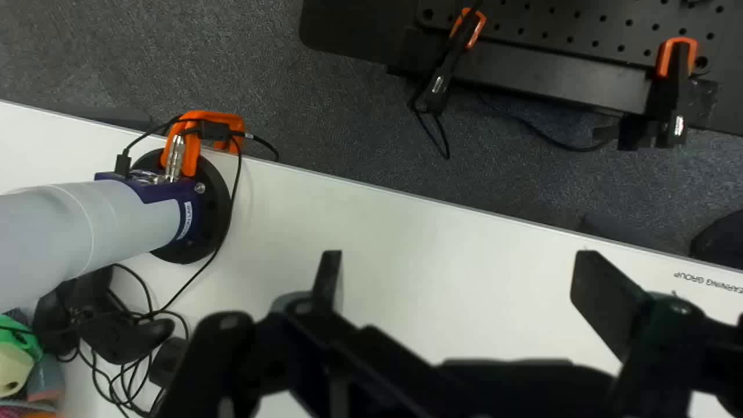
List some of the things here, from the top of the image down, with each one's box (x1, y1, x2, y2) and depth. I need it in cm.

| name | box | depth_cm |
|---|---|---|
| black metal breadboard | [416, 0, 735, 73] | 46.0 |
| orange clamp | [656, 37, 698, 78] | 44.2 |
| orange clamp | [160, 111, 246, 176] | 54.3 |
| black game controller | [32, 266, 175, 365] | 58.7 |

